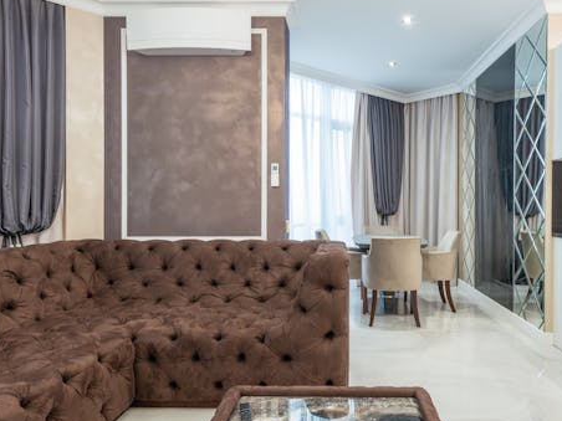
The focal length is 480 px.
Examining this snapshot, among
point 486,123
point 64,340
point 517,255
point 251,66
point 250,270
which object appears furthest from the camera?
point 486,123

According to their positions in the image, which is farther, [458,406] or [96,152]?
[96,152]

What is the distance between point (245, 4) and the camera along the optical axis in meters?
3.68

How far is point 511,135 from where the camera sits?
4470 mm

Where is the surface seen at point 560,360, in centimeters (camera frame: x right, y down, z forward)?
(196, 106, 330)

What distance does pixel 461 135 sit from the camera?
641cm

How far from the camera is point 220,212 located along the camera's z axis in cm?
364

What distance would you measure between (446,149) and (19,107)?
5236 millimetres

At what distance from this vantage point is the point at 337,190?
6312 millimetres

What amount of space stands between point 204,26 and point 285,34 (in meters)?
0.67

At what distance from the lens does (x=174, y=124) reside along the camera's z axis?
12.0 ft

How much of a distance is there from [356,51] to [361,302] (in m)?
2.73

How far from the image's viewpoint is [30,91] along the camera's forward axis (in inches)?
129

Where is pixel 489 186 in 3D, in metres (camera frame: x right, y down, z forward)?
(2.31, -0.26, 5.25)

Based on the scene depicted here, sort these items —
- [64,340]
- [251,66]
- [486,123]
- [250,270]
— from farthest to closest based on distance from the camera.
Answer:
[486,123] > [251,66] > [250,270] > [64,340]

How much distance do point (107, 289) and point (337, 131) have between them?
4.05 m

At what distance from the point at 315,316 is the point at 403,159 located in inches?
198

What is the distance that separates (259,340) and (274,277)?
62 cm

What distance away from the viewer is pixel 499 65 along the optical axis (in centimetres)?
477

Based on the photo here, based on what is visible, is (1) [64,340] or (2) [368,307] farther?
(2) [368,307]

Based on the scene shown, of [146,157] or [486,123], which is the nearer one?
[146,157]

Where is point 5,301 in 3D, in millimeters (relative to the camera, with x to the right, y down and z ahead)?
(-1383, 457, 2485)

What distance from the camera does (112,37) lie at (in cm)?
371
